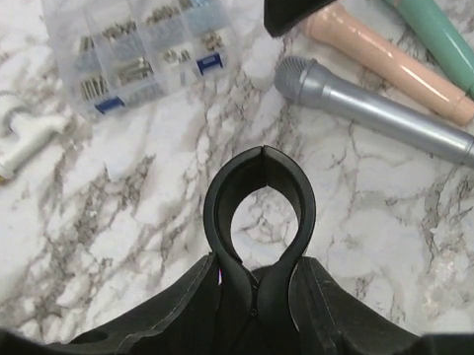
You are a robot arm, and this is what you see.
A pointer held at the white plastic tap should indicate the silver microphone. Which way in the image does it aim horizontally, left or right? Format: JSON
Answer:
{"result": "right"}
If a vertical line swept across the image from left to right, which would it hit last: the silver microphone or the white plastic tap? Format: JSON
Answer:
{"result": "the silver microphone"}
